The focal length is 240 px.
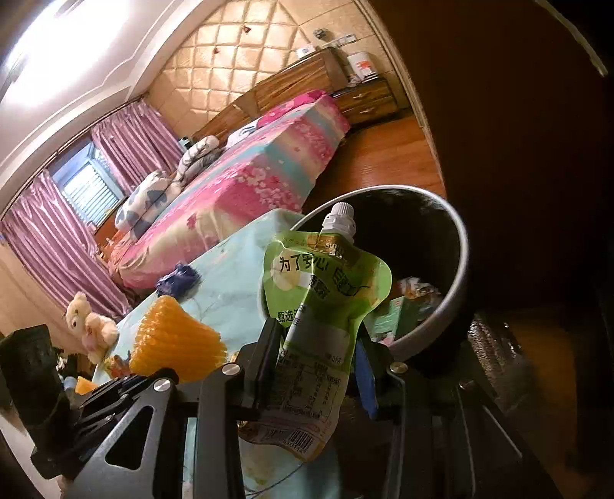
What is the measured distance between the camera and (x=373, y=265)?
0.120 metres

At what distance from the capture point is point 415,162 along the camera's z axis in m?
1.108

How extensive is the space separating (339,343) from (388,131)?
1.807 metres

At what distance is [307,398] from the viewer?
92 millimetres

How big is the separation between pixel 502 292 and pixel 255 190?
2.684 feet

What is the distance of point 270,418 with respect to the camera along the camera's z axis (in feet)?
0.281

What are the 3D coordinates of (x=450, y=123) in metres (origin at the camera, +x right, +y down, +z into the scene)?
(0.173, -0.179, 0.221)

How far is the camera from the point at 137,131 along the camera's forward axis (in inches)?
77.42

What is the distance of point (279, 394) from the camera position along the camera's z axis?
8.9 cm

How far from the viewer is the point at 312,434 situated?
0.290 ft

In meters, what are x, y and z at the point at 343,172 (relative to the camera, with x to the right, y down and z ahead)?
(0.187, -0.569, 1.360)

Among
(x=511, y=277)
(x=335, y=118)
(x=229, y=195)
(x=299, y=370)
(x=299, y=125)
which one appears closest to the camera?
(x=299, y=370)

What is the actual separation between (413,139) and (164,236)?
149.8 centimetres

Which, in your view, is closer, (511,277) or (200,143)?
(511,277)

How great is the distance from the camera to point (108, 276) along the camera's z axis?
1671 mm

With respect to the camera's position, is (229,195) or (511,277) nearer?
(511,277)

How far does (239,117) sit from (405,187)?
2.567 meters

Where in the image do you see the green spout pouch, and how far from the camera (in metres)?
(319, 291), 0.105 metres
